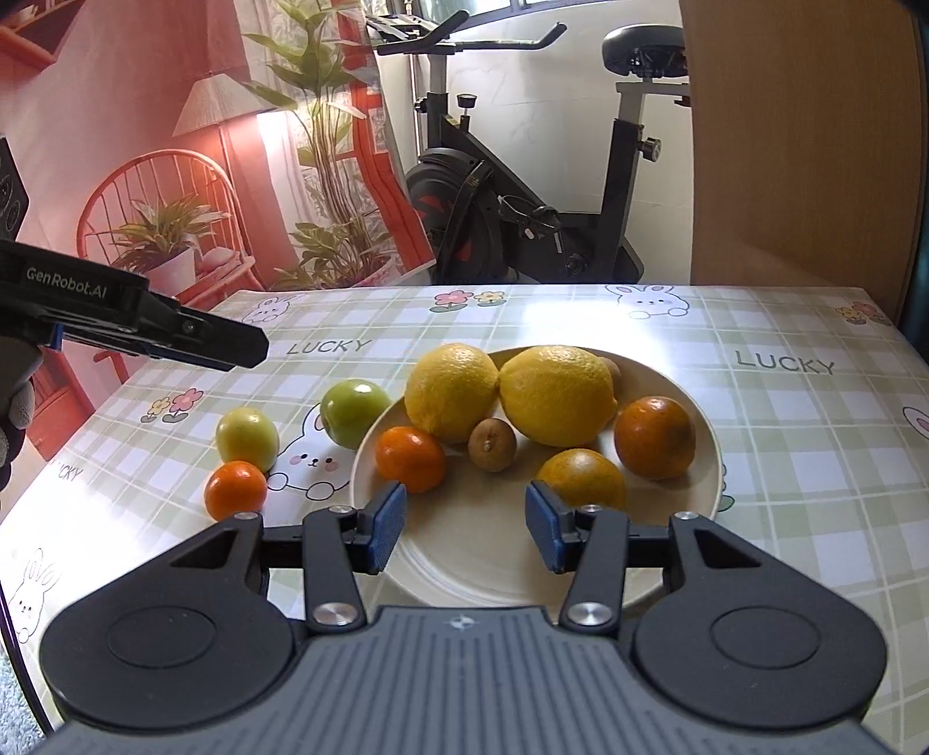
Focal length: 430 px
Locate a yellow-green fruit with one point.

247,437

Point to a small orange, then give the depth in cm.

236,489, 22.1 cm

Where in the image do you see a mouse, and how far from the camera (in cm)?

Not visible.

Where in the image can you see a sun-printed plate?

No sun-printed plate in view.

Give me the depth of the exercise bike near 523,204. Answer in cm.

Approx. 86.2 cm.

